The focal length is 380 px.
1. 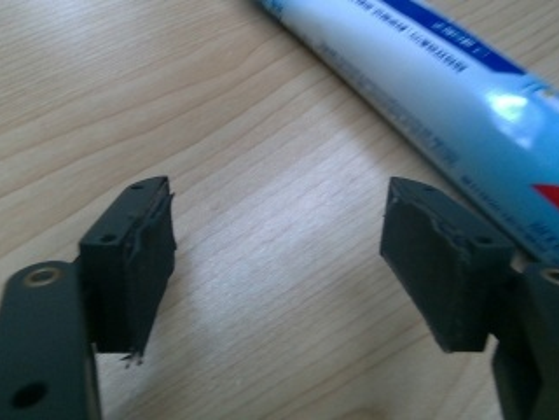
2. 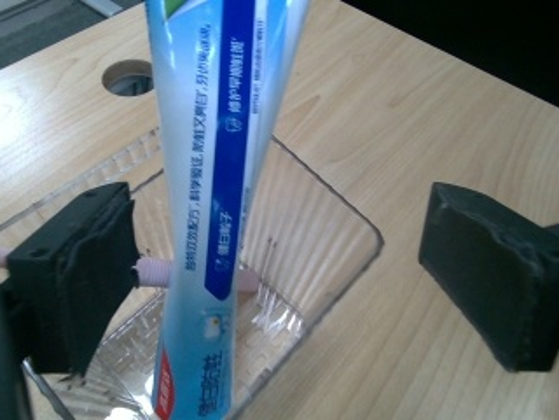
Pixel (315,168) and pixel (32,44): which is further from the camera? pixel (32,44)
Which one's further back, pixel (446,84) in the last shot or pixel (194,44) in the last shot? pixel (446,84) in the last shot
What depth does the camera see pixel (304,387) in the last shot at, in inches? 8.1 inches
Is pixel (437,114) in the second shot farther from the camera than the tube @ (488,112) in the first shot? yes
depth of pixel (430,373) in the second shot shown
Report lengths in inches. 8.7 inches
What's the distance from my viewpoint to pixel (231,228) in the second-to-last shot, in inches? 4.9 inches
